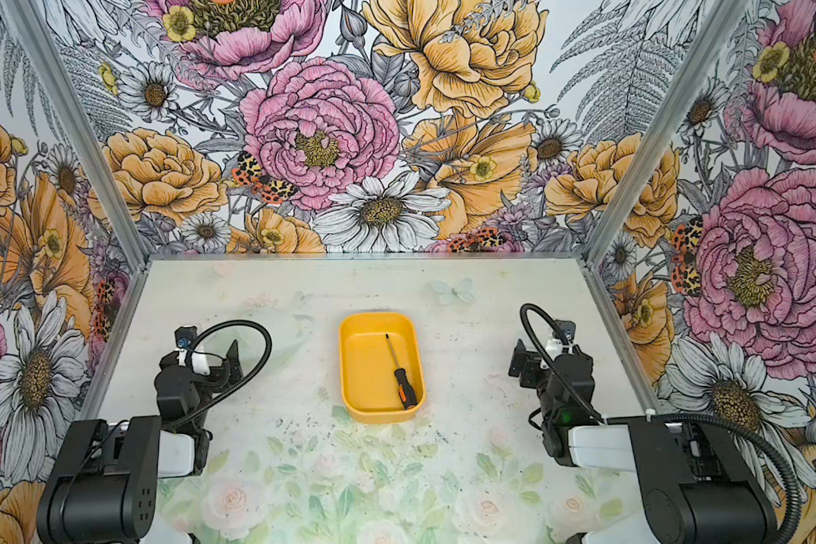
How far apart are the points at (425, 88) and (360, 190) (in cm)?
27.3
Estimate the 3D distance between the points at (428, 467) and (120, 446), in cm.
56.2
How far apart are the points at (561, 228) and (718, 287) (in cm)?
41.8
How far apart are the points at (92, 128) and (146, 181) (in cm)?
15.2
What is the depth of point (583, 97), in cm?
96.0
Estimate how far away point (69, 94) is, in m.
0.92
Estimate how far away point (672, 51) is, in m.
0.89
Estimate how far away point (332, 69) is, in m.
0.92
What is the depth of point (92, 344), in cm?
105.8
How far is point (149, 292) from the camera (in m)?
1.17
